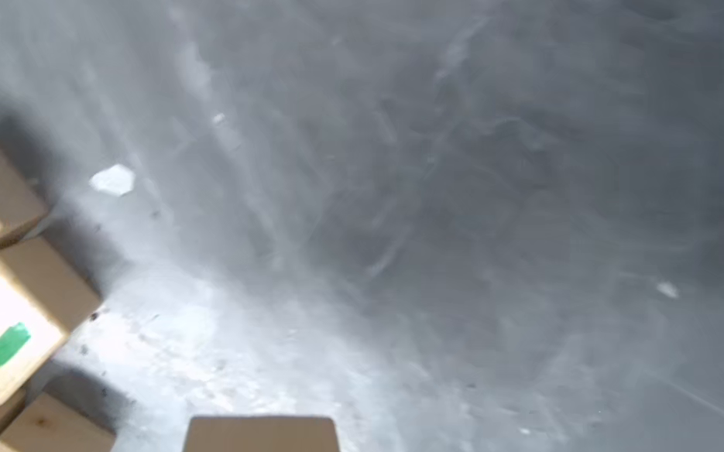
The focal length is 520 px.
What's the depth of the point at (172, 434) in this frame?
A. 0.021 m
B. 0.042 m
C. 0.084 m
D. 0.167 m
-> D. 0.167 m
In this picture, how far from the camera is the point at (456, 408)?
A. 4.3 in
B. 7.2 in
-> B. 7.2 in
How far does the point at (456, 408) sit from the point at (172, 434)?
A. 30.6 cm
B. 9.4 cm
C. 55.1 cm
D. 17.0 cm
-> B. 9.4 cm
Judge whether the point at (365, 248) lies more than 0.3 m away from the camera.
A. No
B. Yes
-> A. No
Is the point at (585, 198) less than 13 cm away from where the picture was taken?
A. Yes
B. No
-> B. No
